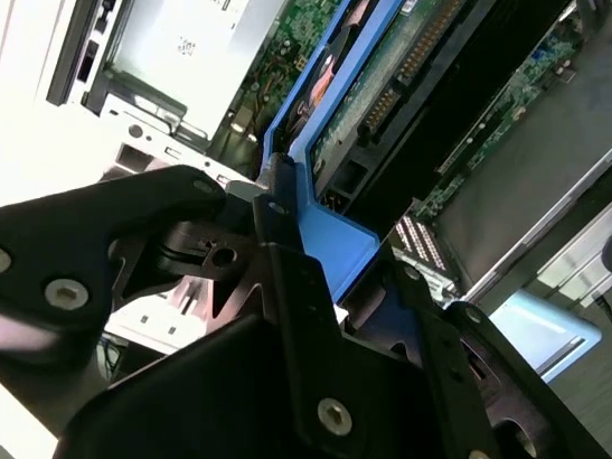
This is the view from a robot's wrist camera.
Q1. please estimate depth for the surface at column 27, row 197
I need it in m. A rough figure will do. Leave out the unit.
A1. 0.49

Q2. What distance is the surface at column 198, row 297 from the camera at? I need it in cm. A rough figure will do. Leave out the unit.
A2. 55

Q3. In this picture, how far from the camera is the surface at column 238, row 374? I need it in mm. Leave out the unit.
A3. 72

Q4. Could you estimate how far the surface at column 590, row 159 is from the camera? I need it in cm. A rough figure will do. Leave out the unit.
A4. 32

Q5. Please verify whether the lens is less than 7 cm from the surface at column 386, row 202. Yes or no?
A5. no

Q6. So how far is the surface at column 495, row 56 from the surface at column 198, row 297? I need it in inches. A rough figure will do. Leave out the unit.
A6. 19

